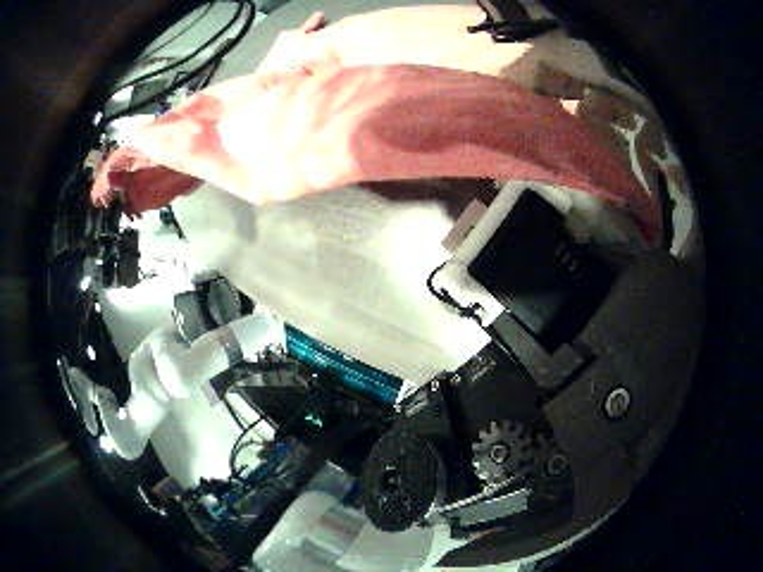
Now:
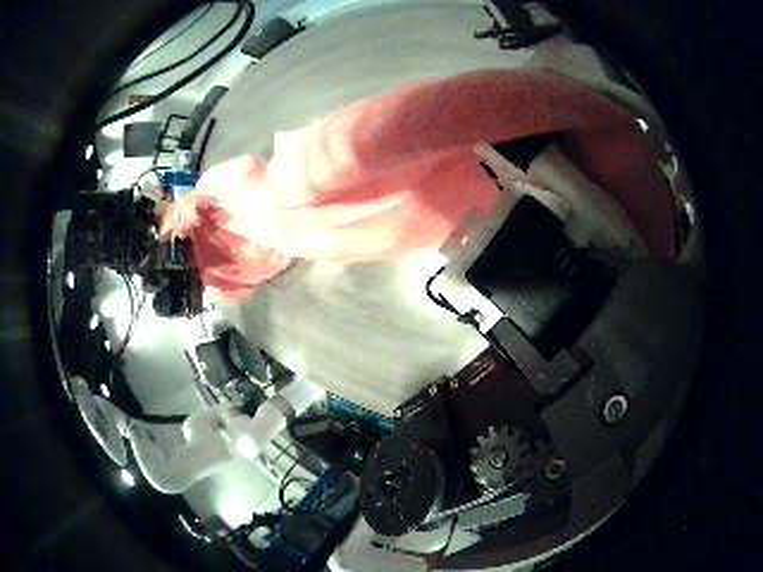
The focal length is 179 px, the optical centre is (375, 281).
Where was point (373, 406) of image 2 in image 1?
[328, 333]
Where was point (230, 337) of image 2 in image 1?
[209, 290]
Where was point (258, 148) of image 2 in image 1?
[254, 62]
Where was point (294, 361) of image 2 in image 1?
[244, 274]
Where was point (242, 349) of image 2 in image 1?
[220, 302]
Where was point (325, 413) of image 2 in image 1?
[286, 362]
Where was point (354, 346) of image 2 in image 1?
[306, 227]
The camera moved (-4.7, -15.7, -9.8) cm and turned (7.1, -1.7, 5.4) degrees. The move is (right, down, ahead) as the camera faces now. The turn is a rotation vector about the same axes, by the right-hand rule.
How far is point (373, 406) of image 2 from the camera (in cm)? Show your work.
Match in image 1: (328, 333)
Lens distortion: too large to triangulate
Depth ≈ 33.8 cm
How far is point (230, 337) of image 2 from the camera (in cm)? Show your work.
Match in image 1: (209, 290)
Lens distortion: too large to triangulate
Depth ≈ 129.1 cm
